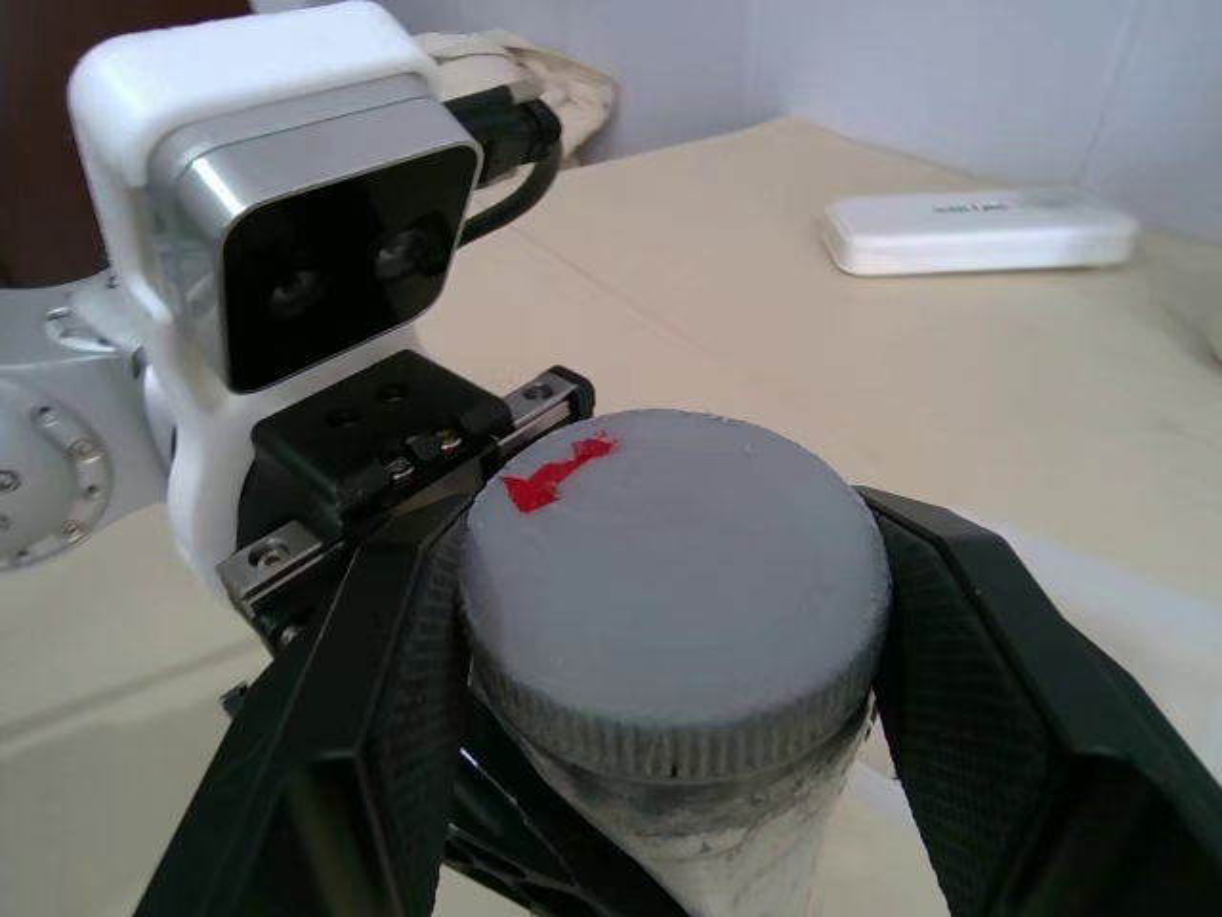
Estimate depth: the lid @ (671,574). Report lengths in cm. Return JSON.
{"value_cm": 8.3}
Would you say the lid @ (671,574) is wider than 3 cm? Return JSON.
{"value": true}
